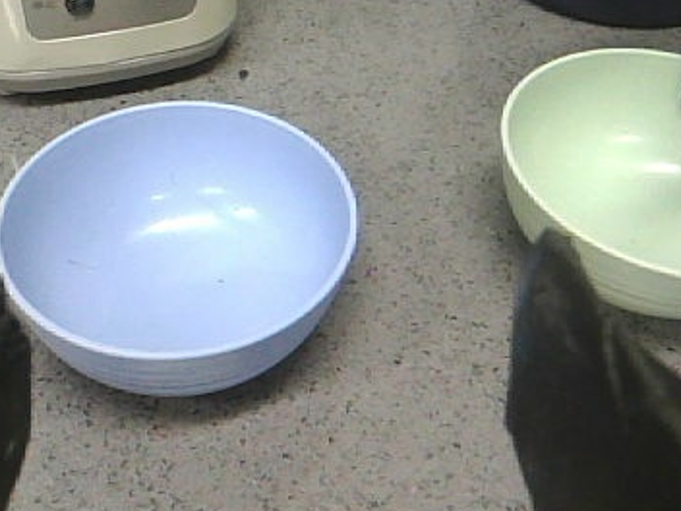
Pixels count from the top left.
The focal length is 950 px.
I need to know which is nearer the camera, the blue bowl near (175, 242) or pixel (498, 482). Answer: Pixel (498, 482)
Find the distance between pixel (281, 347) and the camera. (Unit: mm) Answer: 330mm
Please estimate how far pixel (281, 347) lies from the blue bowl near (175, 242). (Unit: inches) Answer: 3.7in
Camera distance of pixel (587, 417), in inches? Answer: 3.9in
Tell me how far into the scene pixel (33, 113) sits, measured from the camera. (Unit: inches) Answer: 18.6in
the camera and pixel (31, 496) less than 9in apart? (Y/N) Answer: N
